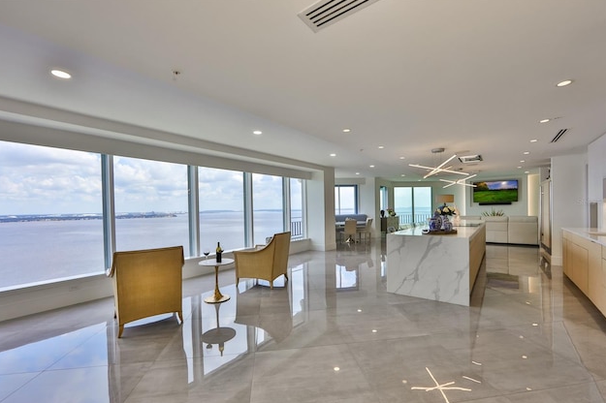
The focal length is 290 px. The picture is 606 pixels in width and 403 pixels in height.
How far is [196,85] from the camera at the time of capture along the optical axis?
2534mm

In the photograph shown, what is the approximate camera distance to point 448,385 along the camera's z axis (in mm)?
2238

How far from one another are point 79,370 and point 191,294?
7.20 feet

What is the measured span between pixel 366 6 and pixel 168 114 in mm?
3173

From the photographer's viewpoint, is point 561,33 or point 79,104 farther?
point 79,104

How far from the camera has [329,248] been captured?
8997 millimetres

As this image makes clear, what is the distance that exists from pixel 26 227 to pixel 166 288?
8.65ft

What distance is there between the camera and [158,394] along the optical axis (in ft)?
7.16

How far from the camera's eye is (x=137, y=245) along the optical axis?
5413 mm

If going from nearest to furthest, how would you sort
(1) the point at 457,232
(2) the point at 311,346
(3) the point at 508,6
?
(3) the point at 508,6
(2) the point at 311,346
(1) the point at 457,232

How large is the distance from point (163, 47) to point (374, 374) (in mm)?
2956

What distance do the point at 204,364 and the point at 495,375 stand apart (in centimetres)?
249

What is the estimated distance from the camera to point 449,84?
8.48ft

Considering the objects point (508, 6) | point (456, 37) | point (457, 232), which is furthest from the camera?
point (457, 232)

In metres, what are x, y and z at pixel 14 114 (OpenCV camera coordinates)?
(-3.38, -1.01, 3.33)

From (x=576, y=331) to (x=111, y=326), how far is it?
17.3ft

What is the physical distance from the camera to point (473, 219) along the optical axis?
9789mm

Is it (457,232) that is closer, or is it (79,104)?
(79,104)

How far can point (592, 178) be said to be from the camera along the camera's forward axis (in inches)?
194

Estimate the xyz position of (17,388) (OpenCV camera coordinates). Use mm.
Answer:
(-2263, 1489, 2259)

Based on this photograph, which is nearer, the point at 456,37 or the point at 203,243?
the point at 456,37

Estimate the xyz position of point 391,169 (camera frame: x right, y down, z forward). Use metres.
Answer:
(2.87, -1.06, 9.33)

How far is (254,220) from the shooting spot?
762 centimetres
